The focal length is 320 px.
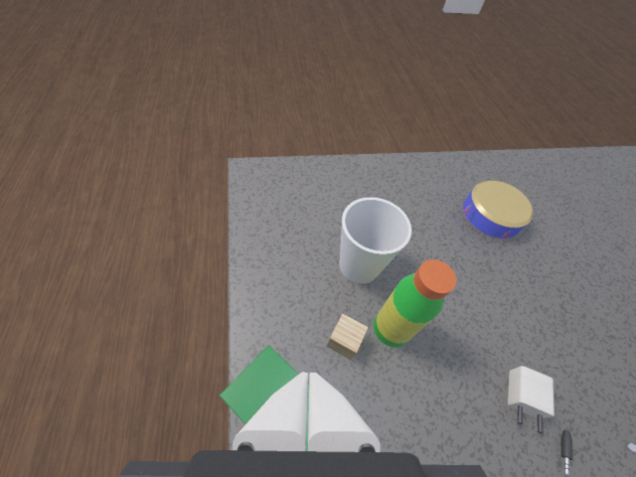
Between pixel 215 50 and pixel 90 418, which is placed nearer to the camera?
pixel 90 418

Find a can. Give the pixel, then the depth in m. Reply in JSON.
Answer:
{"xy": [497, 209], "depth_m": 0.428}

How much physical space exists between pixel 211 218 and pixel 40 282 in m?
0.582

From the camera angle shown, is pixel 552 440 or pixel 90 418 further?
pixel 90 418

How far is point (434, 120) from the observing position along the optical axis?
5.881 feet

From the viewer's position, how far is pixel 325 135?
1622 mm

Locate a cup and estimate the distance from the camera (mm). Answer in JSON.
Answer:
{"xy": [372, 233], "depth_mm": 382}

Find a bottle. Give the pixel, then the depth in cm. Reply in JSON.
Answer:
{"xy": [413, 303], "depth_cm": 26.7}

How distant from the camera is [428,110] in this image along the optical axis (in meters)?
1.844

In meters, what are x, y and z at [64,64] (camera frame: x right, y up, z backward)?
(-1.402, 0.963, -1.749)

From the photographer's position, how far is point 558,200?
1.648 feet

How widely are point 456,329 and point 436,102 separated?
1874mm

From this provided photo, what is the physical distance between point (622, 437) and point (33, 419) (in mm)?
1208

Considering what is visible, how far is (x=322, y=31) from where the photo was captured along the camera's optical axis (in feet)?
7.508

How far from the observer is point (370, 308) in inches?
14.42

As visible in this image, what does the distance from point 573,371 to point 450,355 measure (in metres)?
0.138

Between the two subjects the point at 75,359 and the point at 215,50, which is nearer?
the point at 75,359

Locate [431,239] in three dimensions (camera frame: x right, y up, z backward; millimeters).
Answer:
(155, -2, -432)

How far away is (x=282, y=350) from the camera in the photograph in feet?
1.083

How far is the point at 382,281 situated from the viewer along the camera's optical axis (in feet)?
1.272

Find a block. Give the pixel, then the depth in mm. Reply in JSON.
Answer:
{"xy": [347, 337], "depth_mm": 315}

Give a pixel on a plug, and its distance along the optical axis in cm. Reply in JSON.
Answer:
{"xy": [531, 395], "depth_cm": 30.5}
